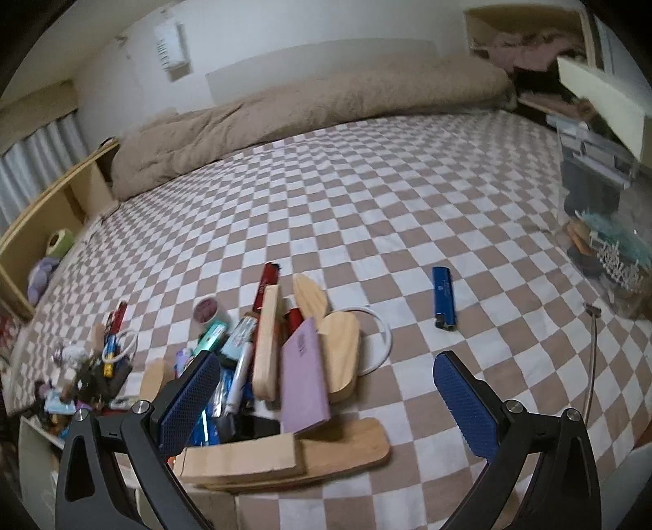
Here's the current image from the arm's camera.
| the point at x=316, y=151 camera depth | 66.8 centimetres |
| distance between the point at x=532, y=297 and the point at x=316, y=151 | 65.7 centimetres |
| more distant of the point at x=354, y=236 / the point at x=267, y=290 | the point at x=354, y=236 |
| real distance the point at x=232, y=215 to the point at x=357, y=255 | 31.3 centimetres |
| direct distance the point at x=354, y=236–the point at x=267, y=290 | 15.9 centimetres |
